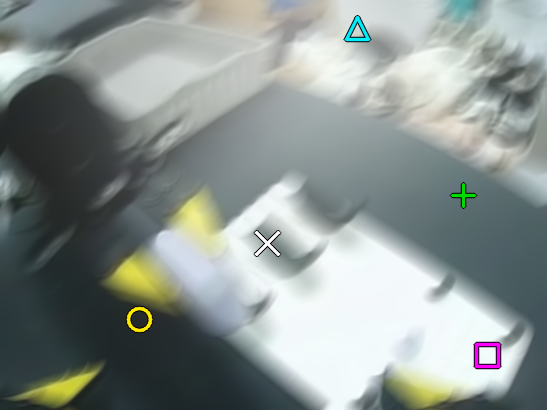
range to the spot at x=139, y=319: 30.5 cm
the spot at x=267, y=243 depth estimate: 31.2 cm
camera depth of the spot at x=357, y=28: 118.5 cm
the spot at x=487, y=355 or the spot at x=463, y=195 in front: the spot at x=487, y=355
